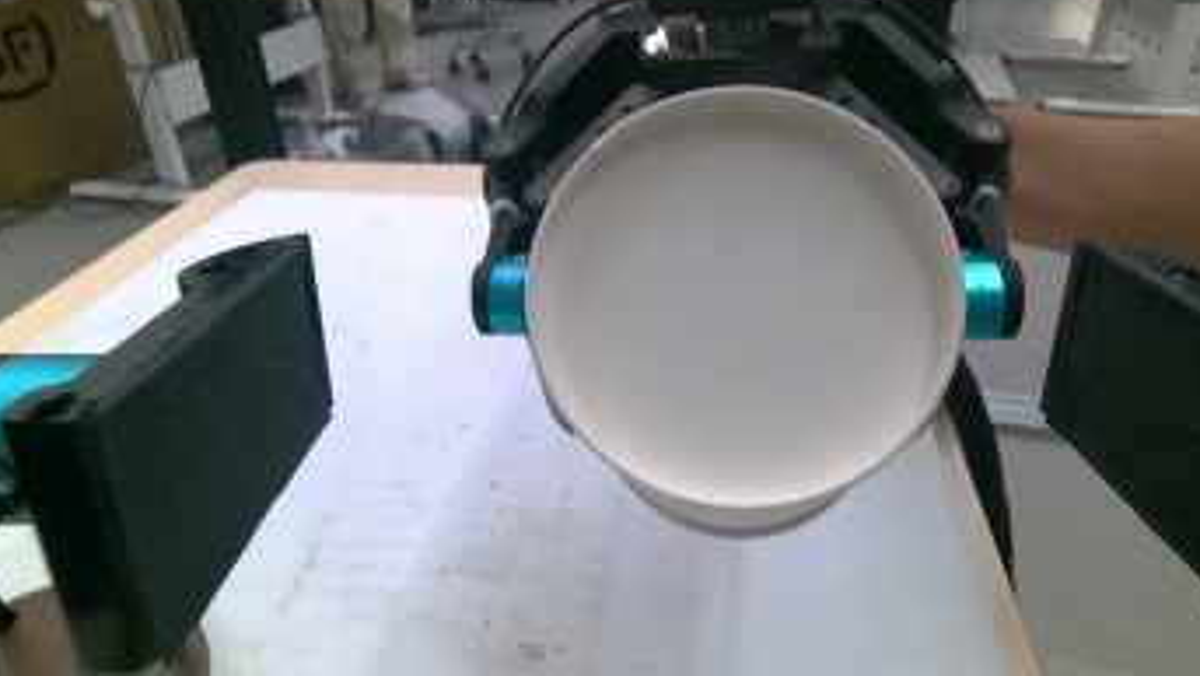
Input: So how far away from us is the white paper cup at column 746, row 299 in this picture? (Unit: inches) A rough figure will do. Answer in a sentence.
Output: The white paper cup at column 746, row 299 lies at roughly 5 in from the camera.
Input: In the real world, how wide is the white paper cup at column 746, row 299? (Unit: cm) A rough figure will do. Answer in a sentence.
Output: To grasp the white paper cup at column 746, row 299, the gripper must open about 7 cm.
